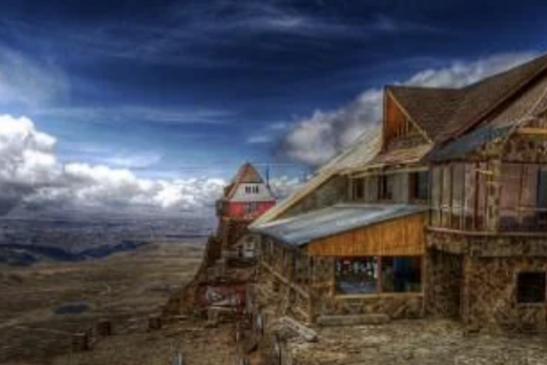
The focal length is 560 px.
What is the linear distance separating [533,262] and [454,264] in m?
3.14

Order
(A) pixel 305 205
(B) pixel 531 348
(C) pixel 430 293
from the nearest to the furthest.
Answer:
(B) pixel 531 348, (C) pixel 430 293, (A) pixel 305 205

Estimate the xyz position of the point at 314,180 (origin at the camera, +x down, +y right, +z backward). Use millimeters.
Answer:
(-68, 2828, -37098)

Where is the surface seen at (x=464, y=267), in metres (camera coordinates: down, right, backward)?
(3.13, 7.06, -19.86)

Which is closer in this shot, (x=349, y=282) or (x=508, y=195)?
(x=508, y=195)

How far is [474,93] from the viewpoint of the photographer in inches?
1089

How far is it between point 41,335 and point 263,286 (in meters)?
40.1

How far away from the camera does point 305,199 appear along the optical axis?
1330 inches

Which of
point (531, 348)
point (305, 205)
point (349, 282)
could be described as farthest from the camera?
point (305, 205)

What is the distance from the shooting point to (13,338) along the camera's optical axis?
61.3 metres

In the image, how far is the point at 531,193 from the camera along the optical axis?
783 inches

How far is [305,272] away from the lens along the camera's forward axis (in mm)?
22036

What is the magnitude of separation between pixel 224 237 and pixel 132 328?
11083 millimetres

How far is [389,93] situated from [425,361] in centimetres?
1666

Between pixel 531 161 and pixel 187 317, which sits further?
pixel 187 317

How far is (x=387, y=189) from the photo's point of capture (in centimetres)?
2832

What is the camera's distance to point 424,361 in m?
15.6

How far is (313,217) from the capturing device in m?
29.2

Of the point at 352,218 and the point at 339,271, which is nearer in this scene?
the point at 352,218

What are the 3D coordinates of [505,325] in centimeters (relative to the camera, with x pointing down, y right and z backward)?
(525, 857, -1963)

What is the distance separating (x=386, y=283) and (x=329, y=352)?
320 inches

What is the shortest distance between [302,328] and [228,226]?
2976 centimetres

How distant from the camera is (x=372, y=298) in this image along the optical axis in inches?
839
